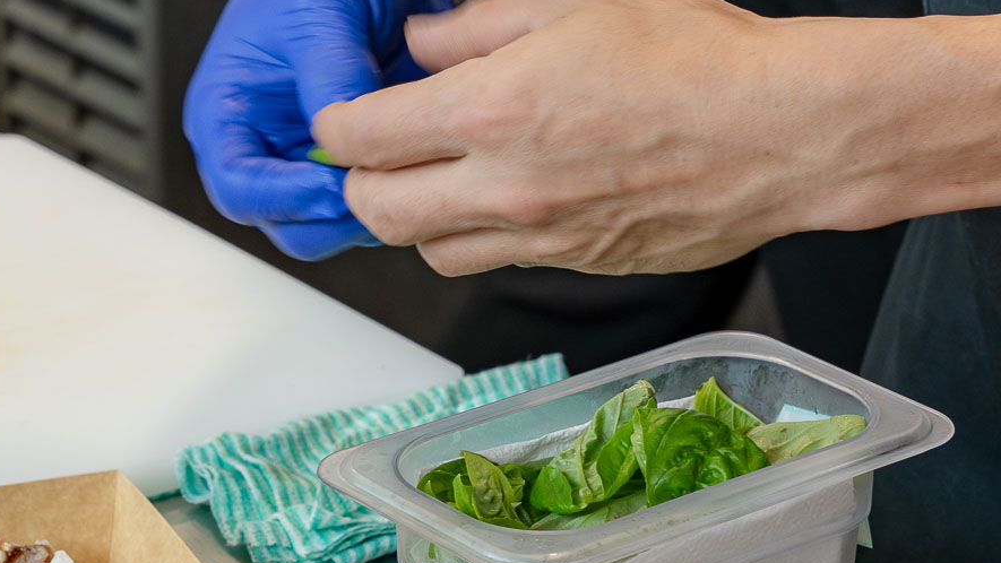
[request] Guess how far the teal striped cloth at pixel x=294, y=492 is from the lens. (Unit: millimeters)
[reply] about 839 mm
